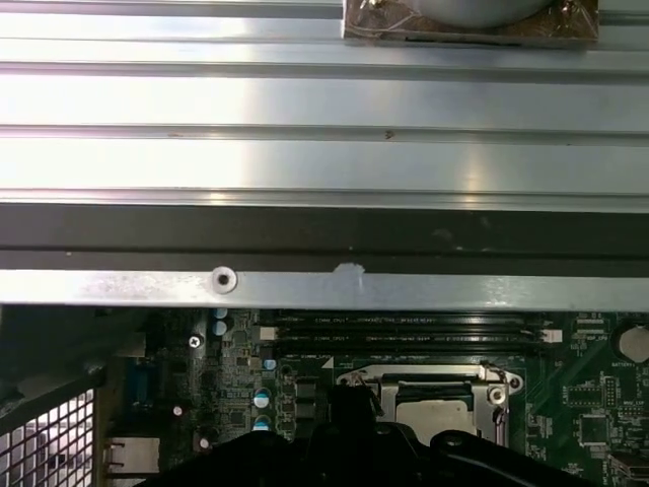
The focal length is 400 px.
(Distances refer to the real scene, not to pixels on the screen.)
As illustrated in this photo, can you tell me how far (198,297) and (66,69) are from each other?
253 millimetres

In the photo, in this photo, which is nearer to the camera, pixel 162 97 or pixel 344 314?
pixel 344 314

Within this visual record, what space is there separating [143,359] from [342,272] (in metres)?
0.18

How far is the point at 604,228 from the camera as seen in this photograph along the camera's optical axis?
7.4 centimetres

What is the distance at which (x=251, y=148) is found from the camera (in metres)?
0.25

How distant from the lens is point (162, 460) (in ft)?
0.63

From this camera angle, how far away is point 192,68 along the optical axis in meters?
0.25

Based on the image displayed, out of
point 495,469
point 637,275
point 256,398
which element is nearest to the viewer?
point 637,275

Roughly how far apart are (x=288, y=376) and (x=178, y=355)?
0.06 meters

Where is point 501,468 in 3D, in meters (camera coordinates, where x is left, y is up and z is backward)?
(-0.043, -0.053, -0.095)

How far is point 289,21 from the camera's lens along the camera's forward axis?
9.99 inches

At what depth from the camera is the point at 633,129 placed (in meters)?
0.26

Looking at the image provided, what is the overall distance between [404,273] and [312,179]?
0.19 m

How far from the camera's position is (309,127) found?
25.6cm

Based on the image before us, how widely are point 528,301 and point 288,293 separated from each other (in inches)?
1.75

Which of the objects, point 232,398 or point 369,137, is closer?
point 232,398

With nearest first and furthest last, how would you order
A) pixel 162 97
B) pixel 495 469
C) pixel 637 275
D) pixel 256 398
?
pixel 637 275 → pixel 495 469 → pixel 256 398 → pixel 162 97

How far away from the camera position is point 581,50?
25.7 cm

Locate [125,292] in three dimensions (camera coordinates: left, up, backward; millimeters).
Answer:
(36, -8, -73)

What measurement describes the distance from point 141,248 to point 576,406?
24.5 centimetres

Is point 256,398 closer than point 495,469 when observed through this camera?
No

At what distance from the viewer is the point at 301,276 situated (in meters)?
0.07

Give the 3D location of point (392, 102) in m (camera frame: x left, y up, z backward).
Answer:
(-0.045, 0.092, -0.256)
